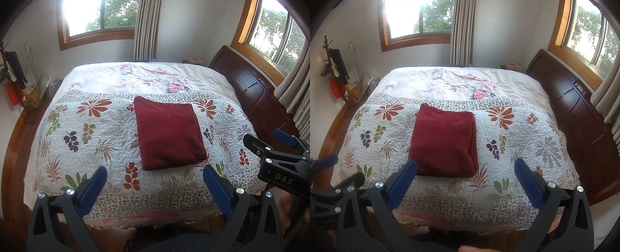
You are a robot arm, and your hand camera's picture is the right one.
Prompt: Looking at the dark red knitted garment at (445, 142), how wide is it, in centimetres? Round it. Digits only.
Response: 24

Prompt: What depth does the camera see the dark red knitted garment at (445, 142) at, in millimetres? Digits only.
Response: 389

